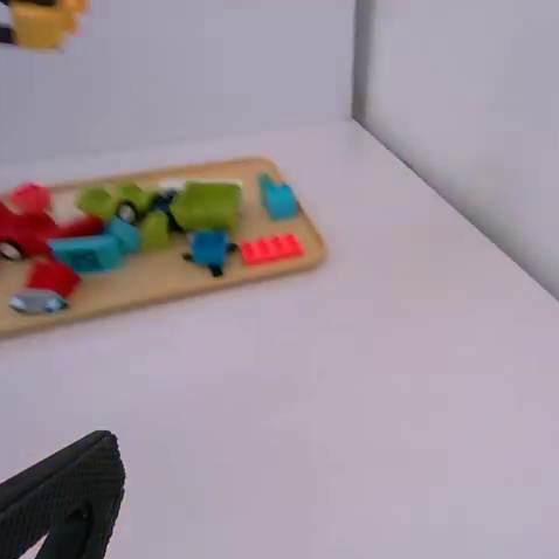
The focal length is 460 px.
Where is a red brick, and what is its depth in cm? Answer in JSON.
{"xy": [271, 248], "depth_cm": 49.6}
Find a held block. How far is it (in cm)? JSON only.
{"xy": [42, 26], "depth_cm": 27.0}
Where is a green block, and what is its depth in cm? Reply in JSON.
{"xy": [208, 207], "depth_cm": 52.2}
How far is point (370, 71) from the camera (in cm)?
78.9
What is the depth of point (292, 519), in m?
0.29
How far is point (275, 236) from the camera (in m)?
0.51
